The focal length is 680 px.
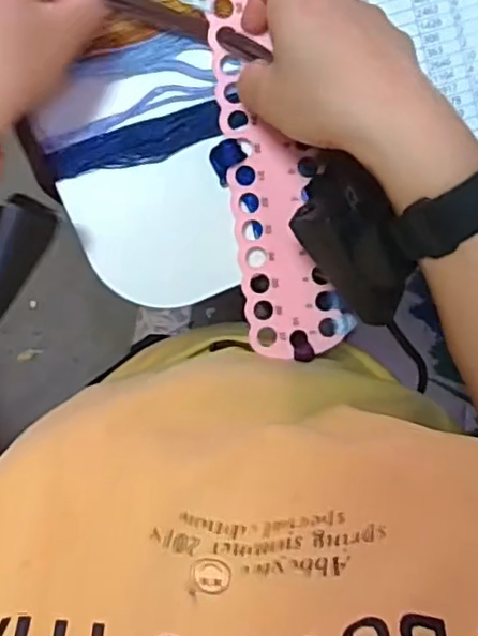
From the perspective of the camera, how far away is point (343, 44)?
311 millimetres

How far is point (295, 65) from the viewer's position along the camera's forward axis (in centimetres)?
31.8

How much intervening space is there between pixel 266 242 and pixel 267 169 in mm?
42

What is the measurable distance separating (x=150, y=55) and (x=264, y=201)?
0.107 m

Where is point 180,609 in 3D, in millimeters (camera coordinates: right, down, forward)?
(-19, 94, 220)

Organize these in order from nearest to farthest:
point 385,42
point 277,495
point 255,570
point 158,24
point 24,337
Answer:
point 255,570, point 277,495, point 385,42, point 158,24, point 24,337

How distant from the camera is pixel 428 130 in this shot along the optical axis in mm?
302

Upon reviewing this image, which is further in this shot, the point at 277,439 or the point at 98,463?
the point at 277,439

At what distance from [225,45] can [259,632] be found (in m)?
0.303

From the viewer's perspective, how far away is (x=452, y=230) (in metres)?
0.301

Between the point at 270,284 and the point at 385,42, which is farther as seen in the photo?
the point at 270,284

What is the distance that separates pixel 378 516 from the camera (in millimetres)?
248

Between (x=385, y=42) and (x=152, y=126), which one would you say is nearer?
(x=385, y=42)

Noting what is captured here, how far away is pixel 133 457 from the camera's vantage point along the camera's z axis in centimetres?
25.7

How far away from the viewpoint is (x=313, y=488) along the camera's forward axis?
264mm

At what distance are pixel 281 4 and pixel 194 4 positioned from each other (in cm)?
7.7

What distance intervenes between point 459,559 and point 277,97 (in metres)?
0.219

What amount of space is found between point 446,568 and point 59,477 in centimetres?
13.4

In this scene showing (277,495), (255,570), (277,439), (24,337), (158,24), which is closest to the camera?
(255,570)

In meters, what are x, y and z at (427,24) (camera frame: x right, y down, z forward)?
(0.109, -0.172, 0.401)

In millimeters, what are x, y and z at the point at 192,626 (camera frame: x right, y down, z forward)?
(-15, 97, 217)

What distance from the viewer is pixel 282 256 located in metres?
0.399

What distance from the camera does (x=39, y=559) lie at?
218 mm
